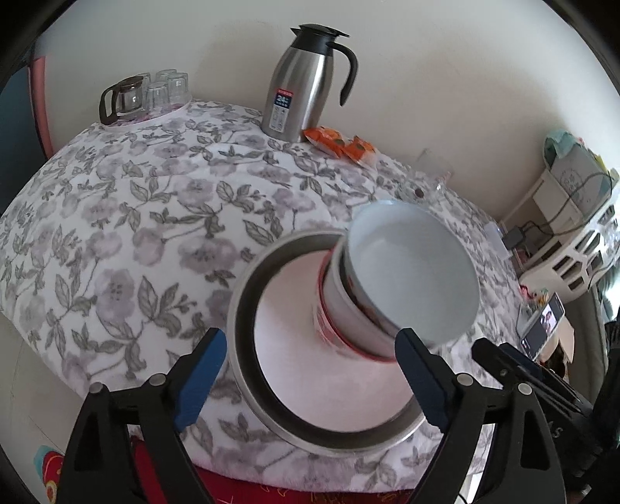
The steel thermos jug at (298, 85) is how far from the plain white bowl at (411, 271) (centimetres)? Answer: approx 41.5 cm
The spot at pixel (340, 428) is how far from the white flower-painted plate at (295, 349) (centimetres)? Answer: approx 8.0 cm
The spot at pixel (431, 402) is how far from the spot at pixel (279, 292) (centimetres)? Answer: approx 16.2 cm
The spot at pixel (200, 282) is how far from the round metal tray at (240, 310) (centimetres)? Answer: approx 9.8 cm
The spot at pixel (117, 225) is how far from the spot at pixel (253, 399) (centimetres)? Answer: approx 29.6 cm
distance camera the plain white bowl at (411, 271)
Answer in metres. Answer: Estimated at 0.176 m.
